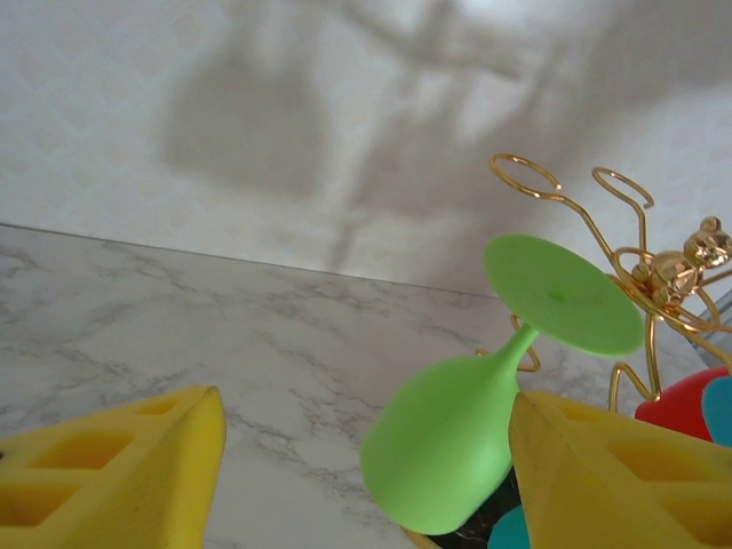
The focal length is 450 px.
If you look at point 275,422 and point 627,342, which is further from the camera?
point 275,422

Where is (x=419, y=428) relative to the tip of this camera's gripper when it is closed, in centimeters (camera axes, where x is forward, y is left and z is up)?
(14.4, -2.8, -5.4)

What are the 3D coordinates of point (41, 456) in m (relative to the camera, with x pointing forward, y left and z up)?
(0.064, 0.047, -0.027)

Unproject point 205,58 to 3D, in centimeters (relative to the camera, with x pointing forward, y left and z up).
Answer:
(39.8, 14.3, 19.1)

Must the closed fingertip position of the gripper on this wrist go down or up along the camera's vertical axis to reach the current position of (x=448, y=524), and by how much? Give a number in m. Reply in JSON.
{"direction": "down", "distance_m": 0.117}

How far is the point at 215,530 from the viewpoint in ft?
1.175

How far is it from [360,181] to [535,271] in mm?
336

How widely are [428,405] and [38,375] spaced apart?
0.365m

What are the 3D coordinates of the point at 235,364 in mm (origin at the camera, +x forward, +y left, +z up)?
(470, 136, -96)

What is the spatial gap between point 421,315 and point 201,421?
54.3cm

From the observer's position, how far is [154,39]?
383mm

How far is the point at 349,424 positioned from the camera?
1.519 feet

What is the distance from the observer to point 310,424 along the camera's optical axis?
17.67 inches

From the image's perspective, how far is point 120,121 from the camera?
432 mm

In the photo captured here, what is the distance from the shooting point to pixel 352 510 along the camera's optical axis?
0.403 m

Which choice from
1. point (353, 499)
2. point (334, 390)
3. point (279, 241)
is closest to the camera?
point (353, 499)

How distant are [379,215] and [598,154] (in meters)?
0.266

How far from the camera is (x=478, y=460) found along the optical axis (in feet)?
0.759

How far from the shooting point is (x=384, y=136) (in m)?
0.473

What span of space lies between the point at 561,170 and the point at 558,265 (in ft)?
1.205

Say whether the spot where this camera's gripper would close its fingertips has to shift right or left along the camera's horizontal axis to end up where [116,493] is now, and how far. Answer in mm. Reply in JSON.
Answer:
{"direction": "left", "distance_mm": 33}

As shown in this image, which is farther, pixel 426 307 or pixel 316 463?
pixel 426 307

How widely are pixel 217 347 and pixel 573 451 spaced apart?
1.492ft

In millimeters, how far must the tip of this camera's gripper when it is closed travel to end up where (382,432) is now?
181

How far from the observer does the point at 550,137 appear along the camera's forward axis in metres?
0.495

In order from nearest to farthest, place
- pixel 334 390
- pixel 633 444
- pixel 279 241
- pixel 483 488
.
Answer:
1. pixel 633 444
2. pixel 483 488
3. pixel 334 390
4. pixel 279 241
